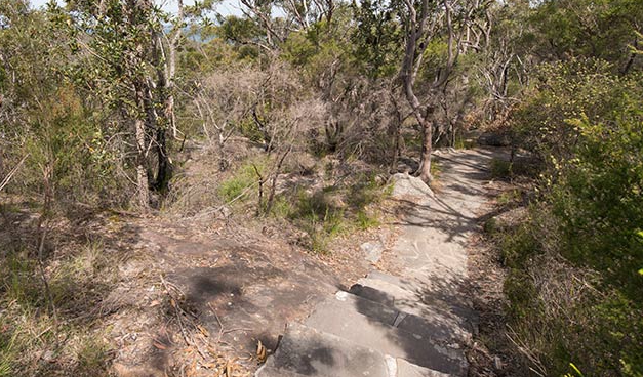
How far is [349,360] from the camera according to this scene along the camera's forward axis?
2869 mm

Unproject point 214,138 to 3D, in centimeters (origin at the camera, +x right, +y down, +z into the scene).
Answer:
(-333, -155, 1074)

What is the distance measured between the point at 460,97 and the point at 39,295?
1785 centimetres

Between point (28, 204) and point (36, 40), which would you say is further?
point (36, 40)

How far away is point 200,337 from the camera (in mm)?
2954

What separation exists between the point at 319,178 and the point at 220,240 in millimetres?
6671

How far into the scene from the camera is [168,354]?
265 centimetres

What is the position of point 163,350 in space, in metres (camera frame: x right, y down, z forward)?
(-1.23, 1.26, 2.68)

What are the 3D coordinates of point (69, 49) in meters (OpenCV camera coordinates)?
(-4.55, -2.50, 6.15)

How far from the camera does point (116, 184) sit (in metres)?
6.72

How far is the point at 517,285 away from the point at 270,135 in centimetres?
968

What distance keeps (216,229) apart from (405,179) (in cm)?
744

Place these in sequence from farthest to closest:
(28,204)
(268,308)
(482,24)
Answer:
1. (482,24)
2. (28,204)
3. (268,308)

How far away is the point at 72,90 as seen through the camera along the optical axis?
5.99 meters

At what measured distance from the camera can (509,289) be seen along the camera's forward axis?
5486 millimetres

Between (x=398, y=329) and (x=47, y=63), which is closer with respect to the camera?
(x=398, y=329)

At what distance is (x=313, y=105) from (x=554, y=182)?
688cm

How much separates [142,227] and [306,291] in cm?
251

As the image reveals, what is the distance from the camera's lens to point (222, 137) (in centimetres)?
1004

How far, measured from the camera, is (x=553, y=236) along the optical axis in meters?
5.43

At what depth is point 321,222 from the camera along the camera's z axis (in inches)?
330

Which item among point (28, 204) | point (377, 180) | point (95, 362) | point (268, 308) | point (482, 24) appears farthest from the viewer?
point (482, 24)

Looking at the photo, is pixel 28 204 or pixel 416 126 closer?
pixel 28 204
